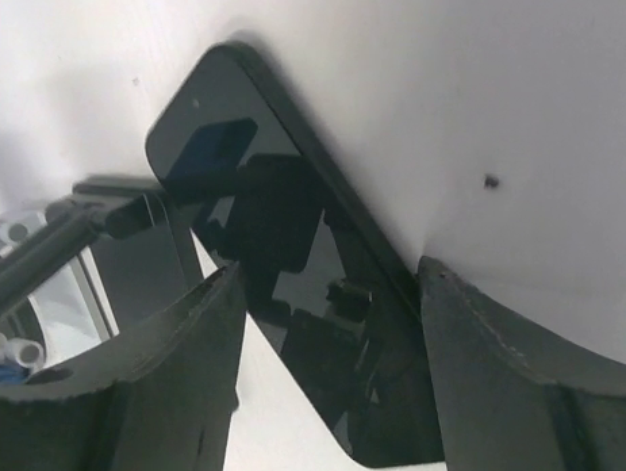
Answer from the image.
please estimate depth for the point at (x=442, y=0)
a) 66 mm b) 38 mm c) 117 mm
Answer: c
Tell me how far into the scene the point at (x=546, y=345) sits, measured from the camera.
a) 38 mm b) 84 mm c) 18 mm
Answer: b
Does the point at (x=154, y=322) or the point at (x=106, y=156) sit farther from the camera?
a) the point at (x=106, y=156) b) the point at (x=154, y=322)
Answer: a
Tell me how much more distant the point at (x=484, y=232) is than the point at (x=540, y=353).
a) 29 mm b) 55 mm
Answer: b
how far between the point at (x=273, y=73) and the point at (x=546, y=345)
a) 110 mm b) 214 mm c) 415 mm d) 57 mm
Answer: a
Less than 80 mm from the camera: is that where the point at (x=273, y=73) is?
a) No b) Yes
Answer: a
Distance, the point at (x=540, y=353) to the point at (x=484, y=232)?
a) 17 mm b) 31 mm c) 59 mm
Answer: c
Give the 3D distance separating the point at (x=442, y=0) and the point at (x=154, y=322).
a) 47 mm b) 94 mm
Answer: b
